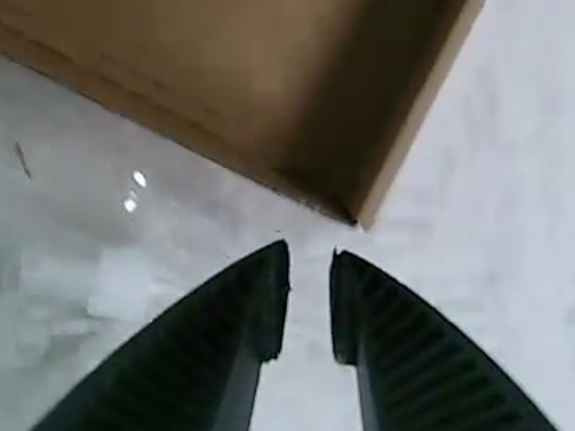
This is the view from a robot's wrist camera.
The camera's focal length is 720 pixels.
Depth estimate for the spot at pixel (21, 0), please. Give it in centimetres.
22.2 centimetres.

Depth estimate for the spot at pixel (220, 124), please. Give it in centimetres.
22.7 centimetres.

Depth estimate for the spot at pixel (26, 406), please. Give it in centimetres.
24.4 centimetres.

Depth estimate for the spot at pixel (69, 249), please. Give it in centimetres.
23.6 centimetres.

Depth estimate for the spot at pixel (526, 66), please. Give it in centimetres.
22.4 centimetres.

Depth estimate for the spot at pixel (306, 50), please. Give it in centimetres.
22.3 centimetres.

